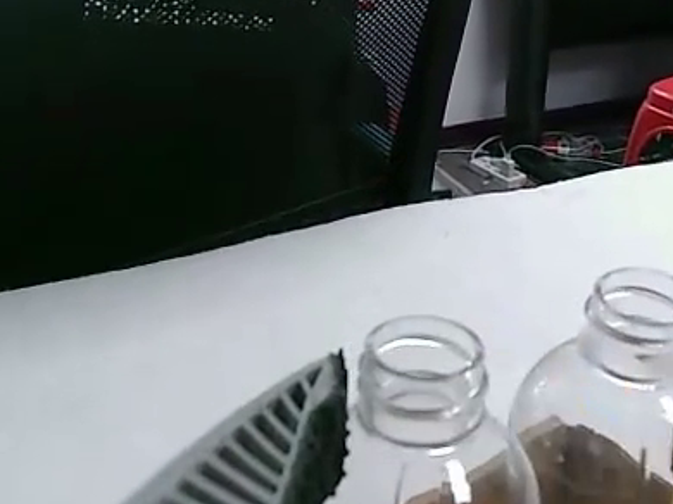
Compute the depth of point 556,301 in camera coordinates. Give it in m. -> 0.301
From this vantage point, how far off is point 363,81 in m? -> 0.488
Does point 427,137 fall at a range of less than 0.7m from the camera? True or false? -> True
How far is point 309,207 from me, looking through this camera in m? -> 0.533
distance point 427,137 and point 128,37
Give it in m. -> 0.197
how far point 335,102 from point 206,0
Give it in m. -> 0.103
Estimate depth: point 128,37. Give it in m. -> 0.432
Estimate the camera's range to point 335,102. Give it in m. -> 0.492
